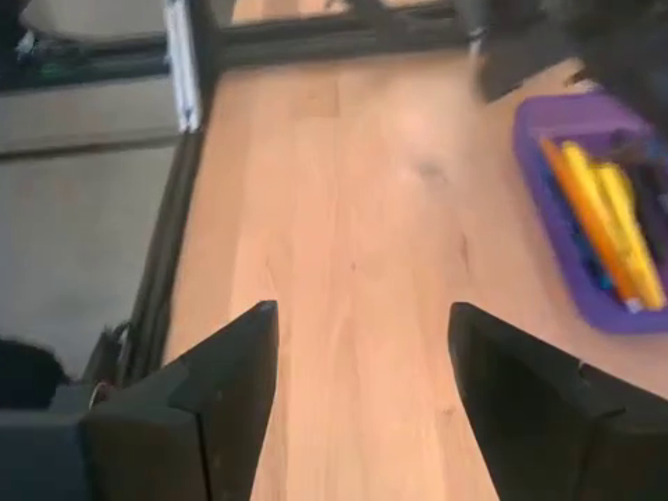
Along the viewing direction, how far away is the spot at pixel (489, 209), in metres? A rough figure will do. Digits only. 0.38
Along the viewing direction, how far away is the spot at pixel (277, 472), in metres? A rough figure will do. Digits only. 0.27
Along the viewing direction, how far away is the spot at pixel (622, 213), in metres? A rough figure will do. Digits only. 0.33
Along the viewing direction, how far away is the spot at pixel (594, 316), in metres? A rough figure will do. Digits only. 0.29
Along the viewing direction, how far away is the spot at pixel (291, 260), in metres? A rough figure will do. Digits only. 0.36
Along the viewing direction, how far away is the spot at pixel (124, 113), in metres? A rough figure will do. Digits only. 1.73
